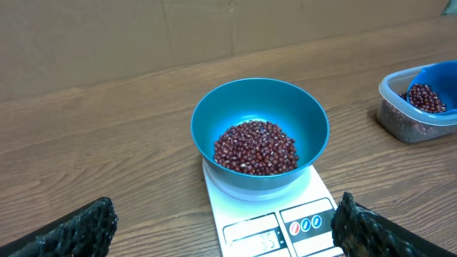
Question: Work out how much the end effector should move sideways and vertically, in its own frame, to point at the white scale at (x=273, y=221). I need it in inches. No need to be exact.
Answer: Right 2 in / down 6 in.

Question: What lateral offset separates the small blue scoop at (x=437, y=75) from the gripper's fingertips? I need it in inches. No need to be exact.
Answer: Right 13 in.

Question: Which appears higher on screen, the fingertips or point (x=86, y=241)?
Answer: The fingertips.

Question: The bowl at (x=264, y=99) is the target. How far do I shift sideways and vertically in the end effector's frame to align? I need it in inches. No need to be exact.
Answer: Right 2 in / down 2 in.

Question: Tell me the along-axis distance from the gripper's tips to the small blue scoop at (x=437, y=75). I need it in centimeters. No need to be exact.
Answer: About 29 cm.

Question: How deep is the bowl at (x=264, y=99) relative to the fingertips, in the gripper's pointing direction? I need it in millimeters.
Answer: About 271 mm.

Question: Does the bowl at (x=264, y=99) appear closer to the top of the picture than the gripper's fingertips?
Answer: Yep.

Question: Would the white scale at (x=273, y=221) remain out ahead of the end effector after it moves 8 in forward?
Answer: Nope.

